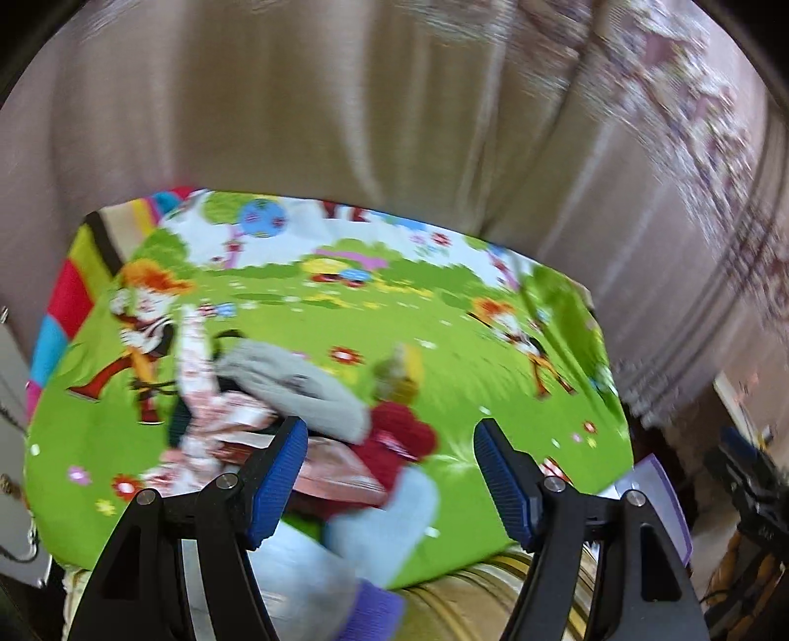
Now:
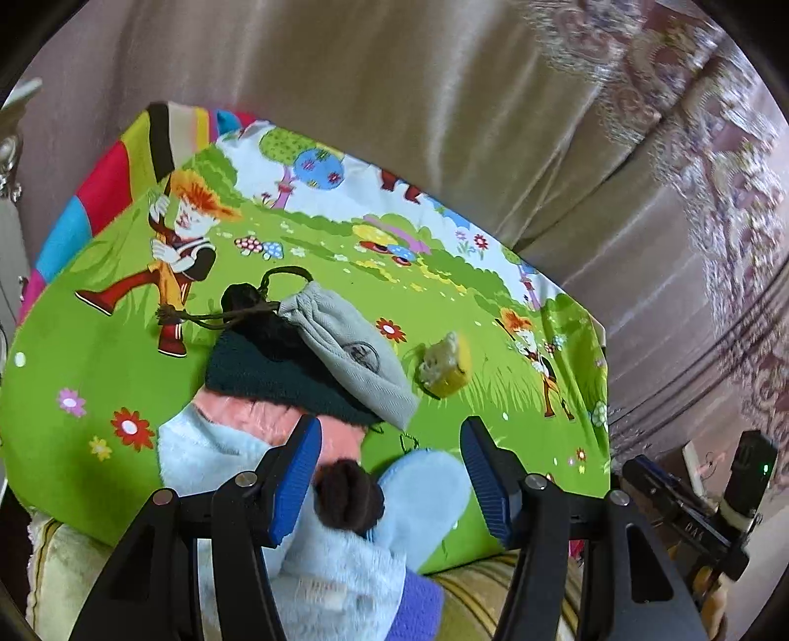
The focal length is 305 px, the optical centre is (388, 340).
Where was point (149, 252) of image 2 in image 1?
[120, 342]
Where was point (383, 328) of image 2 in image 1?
[337, 356]
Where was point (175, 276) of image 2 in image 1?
[145, 356]
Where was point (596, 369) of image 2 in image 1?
[589, 332]
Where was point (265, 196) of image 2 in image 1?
[217, 260]
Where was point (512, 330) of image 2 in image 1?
[488, 318]
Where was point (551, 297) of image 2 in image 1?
[527, 273]
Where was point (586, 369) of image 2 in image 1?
[578, 336]
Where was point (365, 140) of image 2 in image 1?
[295, 178]
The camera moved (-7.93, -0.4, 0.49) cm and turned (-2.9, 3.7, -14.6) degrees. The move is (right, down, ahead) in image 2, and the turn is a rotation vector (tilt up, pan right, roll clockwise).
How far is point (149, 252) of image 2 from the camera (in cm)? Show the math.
Match in image 1: (120, 342)
Lens distortion: too large to triangulate
Depth by eye ~ 22.6 cm
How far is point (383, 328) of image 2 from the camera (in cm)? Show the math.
Match in image 1: (337, 356)
Lens distortion: small
Corrected for the turn = (337, 356) rotated by (2.9, -3.7, 14.6) degrees = (316, 325)
Disparity in x = 316 - 383 = -67 px
Pixels from centre = 316 - 388 = -72 px
Depth = (focal length * move right - pixels from centre * move ahead) / disparity = (305 * (-7.93) - (-72) * 0.49) / (-67) = (-2418.65 - (-35.28)) / (-67) = -2383.37 / (-67) = 35.6 cm
